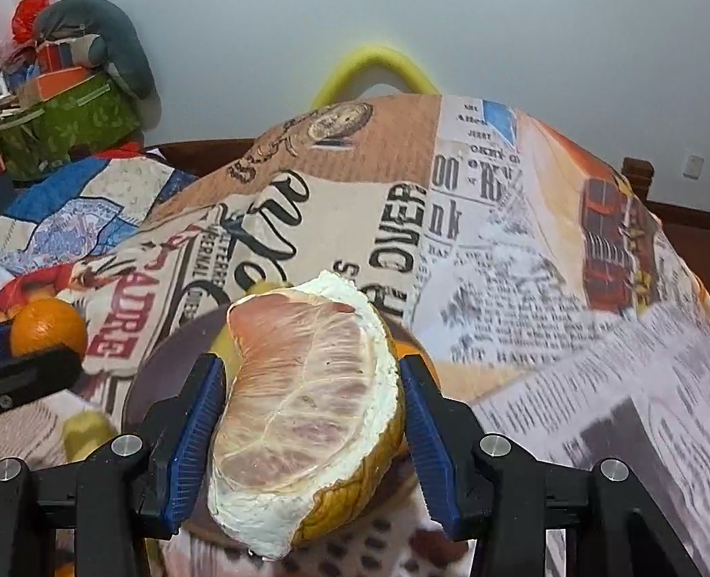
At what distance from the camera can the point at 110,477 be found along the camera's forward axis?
0.062m

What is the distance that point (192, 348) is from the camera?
0.928 feet

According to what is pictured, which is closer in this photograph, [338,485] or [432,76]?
[338,485]

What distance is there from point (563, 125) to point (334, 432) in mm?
1502

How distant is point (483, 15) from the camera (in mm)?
1067

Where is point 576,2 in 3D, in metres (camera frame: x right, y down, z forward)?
(0.732, -0.867, 0.954)

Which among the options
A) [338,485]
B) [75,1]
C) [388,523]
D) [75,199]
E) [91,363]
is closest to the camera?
[338,485]

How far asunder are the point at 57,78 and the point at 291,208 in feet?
4.382

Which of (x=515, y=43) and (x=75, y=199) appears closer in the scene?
(x=75, y=199)

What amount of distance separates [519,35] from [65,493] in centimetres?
144.6

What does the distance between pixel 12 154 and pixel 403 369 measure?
1.809m

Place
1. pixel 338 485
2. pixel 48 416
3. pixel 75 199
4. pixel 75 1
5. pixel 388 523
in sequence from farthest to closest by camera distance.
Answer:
pixel 75 1, pixel 75 199, pixel 48 416, pixel 388 523, pixel 338 485

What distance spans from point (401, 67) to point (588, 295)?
1144 millimetres

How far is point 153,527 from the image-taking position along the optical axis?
61mm

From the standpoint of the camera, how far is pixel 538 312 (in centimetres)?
31.8

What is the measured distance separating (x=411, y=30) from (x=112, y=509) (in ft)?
4.627

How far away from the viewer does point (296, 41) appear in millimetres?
1235

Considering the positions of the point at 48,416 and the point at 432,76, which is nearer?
the point at 48,416

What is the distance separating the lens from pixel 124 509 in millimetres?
57

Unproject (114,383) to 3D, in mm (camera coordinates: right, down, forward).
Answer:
(-167, 70, 257)

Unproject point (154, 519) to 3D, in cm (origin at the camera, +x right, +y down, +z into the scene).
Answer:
(-3.4, 4.2, 6.0)

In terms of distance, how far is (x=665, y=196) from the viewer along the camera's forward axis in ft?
4.315

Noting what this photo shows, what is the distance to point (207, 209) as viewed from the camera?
0.502m
